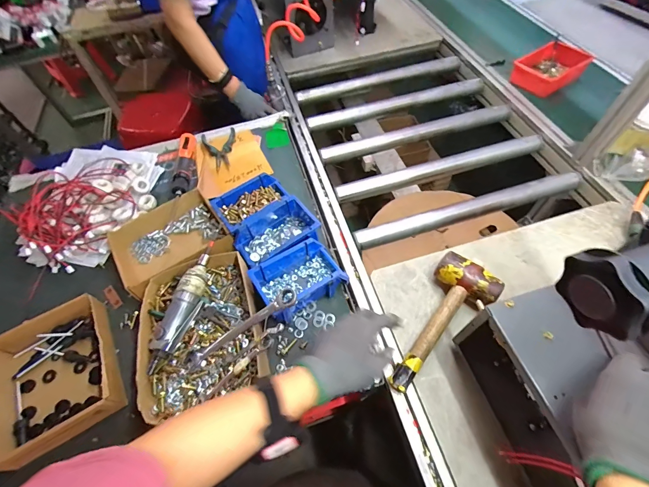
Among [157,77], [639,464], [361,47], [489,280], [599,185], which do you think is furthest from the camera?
[157,77]

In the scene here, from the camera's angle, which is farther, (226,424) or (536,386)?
(536,386)

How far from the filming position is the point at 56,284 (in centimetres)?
65.4

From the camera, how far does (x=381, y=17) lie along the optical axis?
1.19m

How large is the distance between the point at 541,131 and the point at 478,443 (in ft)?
2.59

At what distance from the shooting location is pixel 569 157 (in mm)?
792

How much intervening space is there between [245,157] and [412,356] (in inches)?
23.95

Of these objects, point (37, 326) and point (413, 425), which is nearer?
point (413, 425)

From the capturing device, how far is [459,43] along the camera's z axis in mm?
1089

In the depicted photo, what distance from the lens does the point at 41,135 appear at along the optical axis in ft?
5.63

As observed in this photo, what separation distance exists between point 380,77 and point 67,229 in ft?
3.19

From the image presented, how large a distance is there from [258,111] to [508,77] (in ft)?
2.51

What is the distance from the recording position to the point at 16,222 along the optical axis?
60.6 cm

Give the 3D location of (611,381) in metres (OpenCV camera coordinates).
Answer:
(0.274, 0.132, 0.300)

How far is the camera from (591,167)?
739mm

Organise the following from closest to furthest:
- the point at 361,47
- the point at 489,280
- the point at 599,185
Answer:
the point at 489,280 < the point at 599,185 < the point at 361,47

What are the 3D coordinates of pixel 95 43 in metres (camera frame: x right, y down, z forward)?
(-1.128, -0.981, 1.545)

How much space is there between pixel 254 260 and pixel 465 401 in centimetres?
45.5

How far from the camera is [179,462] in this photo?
0.29 metres

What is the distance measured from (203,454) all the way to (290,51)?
45.70 inches

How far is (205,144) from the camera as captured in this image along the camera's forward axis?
32.38 inches

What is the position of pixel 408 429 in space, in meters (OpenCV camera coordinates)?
(0.135, 0.296, 0.502)

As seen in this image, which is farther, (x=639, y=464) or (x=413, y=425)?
(x=413, y=425)
